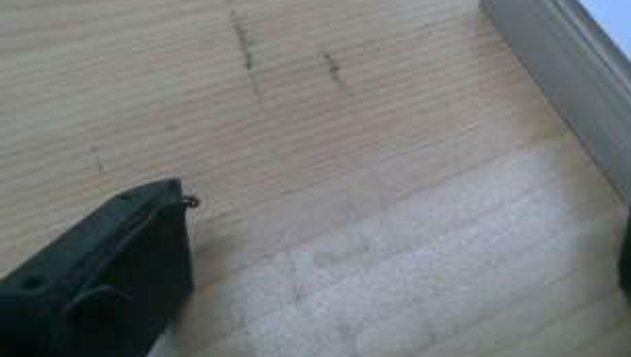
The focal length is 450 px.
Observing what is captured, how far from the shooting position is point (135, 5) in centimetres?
13.9

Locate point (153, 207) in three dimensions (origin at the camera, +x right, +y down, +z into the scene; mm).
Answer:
(-27, 5, 78)

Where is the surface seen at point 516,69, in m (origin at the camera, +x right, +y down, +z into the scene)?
(0.055, -0.030, 0.117)

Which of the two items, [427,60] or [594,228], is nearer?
[594,228]

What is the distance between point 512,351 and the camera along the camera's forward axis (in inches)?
3.46

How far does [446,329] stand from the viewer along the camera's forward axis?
91 millimetres

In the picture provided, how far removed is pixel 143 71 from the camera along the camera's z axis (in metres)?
0.128

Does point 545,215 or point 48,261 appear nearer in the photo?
point 48,261

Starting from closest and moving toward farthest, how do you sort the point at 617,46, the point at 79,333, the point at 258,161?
the point at 79,333 → the point at 617,46 → the point at 258,161

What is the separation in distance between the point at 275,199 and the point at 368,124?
3.0cm

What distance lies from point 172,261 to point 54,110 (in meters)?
0.070

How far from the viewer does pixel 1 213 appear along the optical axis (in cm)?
11.3

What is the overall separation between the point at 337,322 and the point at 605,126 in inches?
2.93

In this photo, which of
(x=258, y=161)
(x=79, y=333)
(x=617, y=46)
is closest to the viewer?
(x=79, y=333)

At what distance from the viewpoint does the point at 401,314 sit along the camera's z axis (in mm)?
93

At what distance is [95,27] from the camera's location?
13.6 cm

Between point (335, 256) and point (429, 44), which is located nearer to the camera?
point (335, 256)

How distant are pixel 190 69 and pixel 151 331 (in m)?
0.075

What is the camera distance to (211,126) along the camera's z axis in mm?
118

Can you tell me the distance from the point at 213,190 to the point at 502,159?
7.0 cm

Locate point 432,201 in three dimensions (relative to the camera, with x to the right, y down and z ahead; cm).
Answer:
(2.7, 0.5, 10.3)

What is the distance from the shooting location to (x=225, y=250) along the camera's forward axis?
0.103 meters
